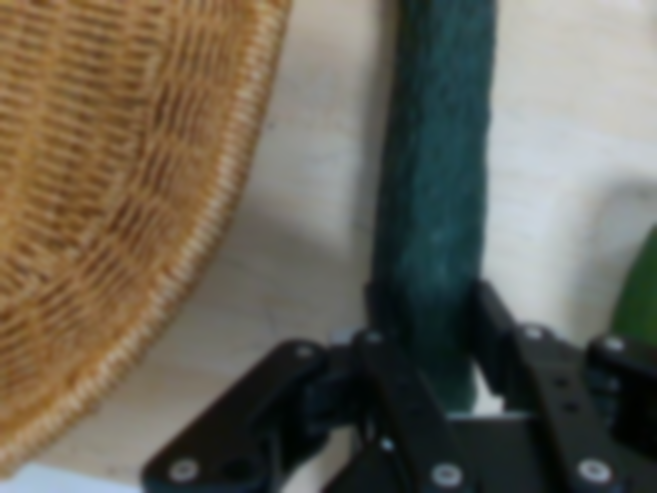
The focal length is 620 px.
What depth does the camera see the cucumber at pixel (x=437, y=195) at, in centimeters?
About 18.9 cm.
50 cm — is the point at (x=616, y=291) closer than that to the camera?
Yes.
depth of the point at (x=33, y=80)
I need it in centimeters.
About 22.3 cm.
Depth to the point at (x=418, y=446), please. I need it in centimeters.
About 10.0 cm.
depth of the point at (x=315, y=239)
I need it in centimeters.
About 23.1 cm.
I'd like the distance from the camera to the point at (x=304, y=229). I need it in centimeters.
About 23.1 cm.
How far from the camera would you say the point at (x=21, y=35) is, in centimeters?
About 22.1 cm.
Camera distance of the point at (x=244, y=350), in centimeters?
About 22.9 cm.
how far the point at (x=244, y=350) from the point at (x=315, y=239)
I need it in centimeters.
About 4.9 cm.
